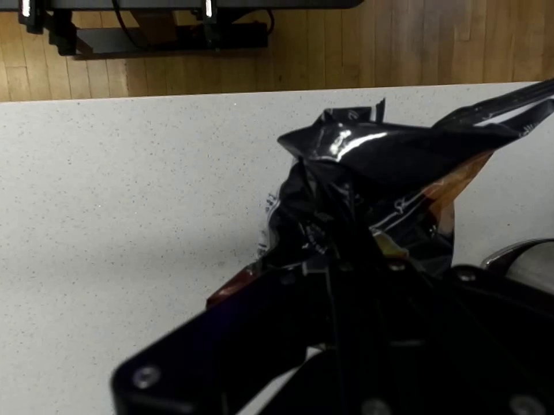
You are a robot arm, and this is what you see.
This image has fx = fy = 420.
Q1. What's the camera depth reading for the spot at (550,69)? Roughly is fine.
A1. ~1.6 m

Q2. Taking depth into account, what's the distance between the spot at (550,69) and the spot at (11,304)? Roughly is fine.
A2. ~1.8 m

Q3. Which is closer: the spot at (349,84), the spot at (33,163)?
A3. The spot at (33,163)

Q4. Is the spot at (135,44) at a shallower depth than the spot at (241,211)?
A4. No

Q5. which is nearer, the spot at (6,78) or the spot at (11,304)
A5. The spot at (11,304)

Q6. I'd like to know the distance between the spot at (33,163) and the spot at (6,78). Roughly is fine.
A6. ~1.0 m

